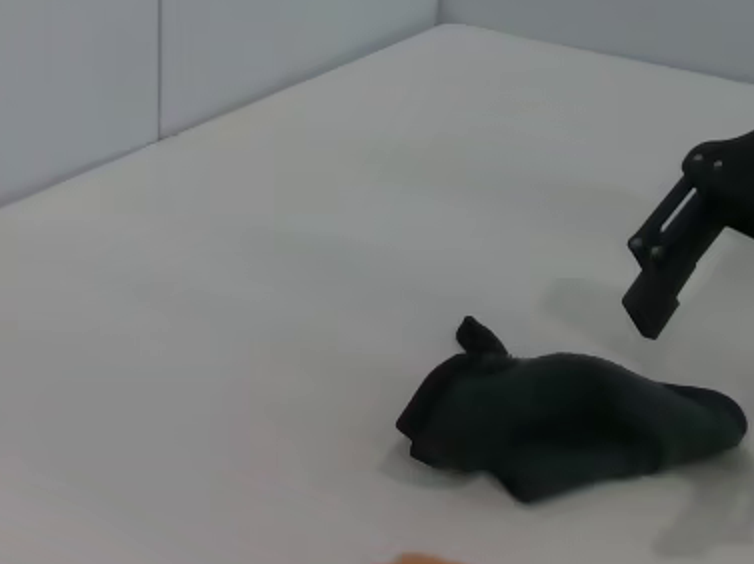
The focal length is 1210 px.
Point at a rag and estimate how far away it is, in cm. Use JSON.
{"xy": [569, 427], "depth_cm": 47.6}
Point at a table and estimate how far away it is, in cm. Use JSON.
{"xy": [99, 463], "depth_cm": 46.9}
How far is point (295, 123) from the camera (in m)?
0.829
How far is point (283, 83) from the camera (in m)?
0.890
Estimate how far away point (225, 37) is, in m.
0.815
